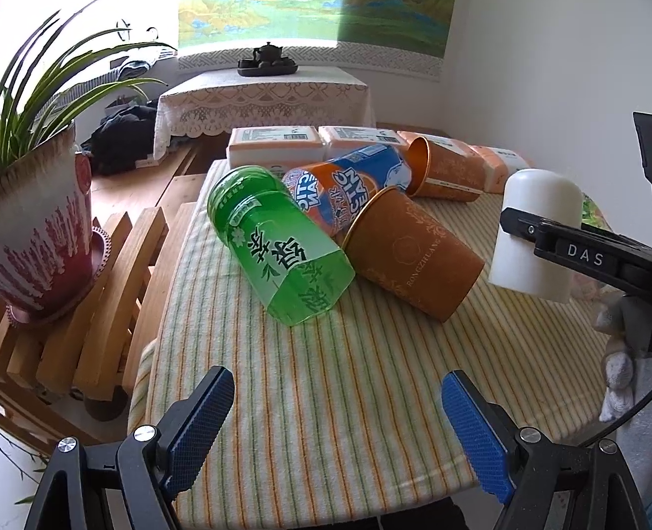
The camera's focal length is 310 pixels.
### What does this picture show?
A robot gripper's view of a table with a striped cloth, holding a green bottle, a can, brown paper cups, boxes and a white cylindrical object gripped by another arm, with a potted plant on the left.

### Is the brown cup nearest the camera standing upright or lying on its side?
It is lying on its side.

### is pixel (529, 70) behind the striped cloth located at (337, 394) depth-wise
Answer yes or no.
yes

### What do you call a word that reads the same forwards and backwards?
A palindrome

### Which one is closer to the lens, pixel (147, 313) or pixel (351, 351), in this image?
pixel (351, 351)

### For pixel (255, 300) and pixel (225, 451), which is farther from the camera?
pixel (255, 300)

